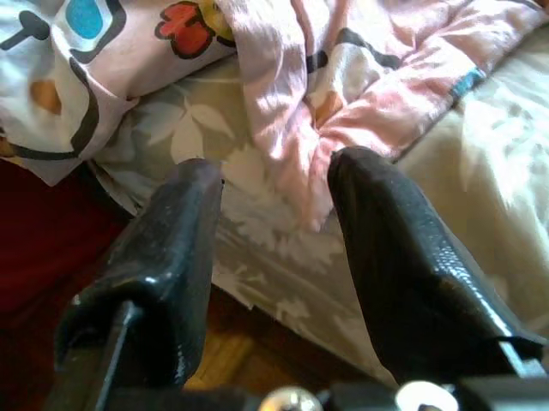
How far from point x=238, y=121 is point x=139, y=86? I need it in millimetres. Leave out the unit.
79
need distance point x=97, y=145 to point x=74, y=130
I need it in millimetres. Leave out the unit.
18
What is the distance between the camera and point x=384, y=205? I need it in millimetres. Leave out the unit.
66
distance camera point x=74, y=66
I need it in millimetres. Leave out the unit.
240
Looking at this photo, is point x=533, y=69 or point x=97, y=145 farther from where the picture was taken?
point x=97, y=145
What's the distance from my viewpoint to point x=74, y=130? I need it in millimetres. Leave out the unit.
258
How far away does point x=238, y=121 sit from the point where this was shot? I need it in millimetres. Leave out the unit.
222
